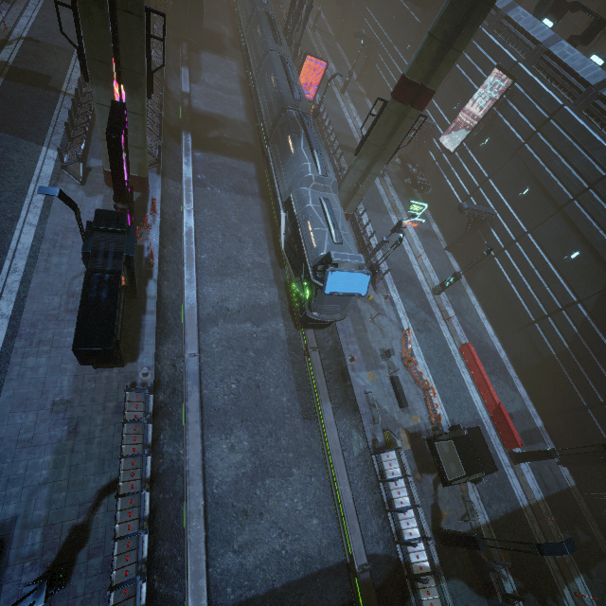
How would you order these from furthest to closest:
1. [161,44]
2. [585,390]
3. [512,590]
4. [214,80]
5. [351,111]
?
1. [351,111]
2. [214,80]
3. [161,44]
4. [585,390]
5. [512,590]

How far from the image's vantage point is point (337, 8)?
4856 cm

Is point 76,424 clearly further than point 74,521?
Yes

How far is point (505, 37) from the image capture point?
81.4 feet

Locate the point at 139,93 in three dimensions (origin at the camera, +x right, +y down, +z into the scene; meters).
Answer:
(-7.41, -9.51, 13.74)

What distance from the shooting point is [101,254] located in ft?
37.9

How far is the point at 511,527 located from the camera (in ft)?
53.1

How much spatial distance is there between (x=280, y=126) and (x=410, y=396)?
20132 mm

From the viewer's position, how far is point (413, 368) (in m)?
19.3

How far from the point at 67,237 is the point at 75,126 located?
8.47 meters

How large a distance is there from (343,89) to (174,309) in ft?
118

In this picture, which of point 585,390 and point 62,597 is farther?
point 585,390

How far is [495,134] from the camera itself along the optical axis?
25.0 meters

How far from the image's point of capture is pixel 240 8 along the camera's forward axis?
3334 cm

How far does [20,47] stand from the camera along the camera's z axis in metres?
20.5

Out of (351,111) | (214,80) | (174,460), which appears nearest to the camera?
(174,460)

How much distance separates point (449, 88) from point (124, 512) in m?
39.2

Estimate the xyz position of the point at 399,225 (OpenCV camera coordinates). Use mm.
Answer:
(5779, -4640, 18219)

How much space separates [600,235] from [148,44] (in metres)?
26.3

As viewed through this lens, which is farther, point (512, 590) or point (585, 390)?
point (585, 390)

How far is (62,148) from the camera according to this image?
1761 centimetres

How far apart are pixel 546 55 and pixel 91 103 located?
31.7 metres

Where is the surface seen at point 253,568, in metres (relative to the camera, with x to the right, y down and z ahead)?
(-1.99, 10.63, 12.12)
